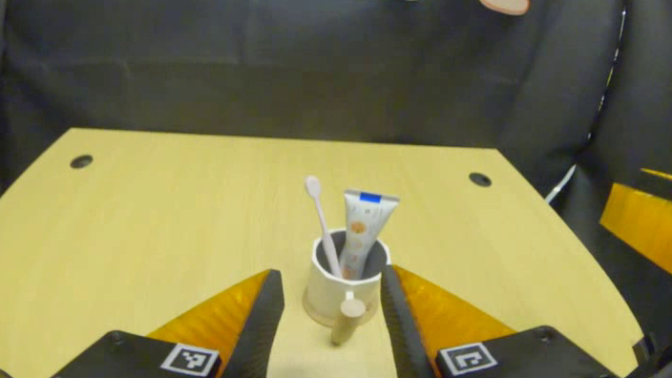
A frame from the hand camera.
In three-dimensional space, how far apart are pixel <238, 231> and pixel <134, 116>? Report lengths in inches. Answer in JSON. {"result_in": 18.6}
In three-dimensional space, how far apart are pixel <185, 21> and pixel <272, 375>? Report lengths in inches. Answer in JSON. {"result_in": 28.2}
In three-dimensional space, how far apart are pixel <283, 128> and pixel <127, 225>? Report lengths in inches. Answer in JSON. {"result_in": 17.2}
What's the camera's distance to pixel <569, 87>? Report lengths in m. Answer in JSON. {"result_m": 0.636}
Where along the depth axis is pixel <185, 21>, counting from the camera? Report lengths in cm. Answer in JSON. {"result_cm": 49.3}
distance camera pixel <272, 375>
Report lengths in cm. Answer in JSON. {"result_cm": 29.2}
